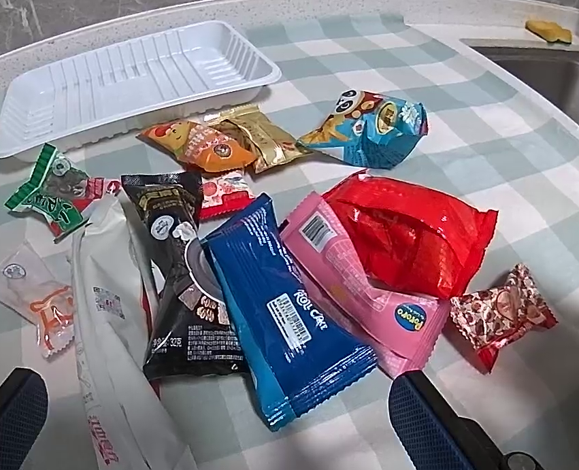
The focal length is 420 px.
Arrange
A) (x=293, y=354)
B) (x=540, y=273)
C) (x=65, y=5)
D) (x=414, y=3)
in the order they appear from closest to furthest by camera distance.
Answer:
(x=293, y=354)
(x=540, y=273)
(x=65, y=5)
(x=414, y=3)

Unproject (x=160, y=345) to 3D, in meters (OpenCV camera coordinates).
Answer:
(-0.071, 0.061, 0.221)

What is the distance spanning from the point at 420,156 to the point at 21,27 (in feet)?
1.912

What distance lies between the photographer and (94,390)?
19.4 cm

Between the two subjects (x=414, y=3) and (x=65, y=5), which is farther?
(x=414, y=3)

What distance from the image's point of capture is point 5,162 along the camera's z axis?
39.5 centimetres

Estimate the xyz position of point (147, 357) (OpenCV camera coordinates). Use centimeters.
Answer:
(-7.8, 6.9, 21.9)

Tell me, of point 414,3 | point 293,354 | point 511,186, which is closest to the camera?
point 293,354

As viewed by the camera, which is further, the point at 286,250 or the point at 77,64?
the point at 77,64

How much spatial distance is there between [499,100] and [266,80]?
32.5 cm

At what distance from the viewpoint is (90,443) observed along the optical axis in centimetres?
20.3

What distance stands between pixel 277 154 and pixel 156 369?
22.5 cm

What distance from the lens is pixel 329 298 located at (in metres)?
0.267

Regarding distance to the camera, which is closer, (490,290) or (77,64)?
(490,290)

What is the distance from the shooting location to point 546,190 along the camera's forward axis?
38.5cm

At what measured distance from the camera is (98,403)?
19.1cm

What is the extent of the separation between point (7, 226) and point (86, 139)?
130 millimetres

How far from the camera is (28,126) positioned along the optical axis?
1.484 feet

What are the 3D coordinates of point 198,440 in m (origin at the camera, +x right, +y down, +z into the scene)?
(-0.048, 0.114, 0.211)

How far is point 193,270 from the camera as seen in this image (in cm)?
24.7

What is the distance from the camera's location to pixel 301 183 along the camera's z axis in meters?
0.373

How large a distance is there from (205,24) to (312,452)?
59.9 cm

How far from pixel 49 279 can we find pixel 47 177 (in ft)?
0.355
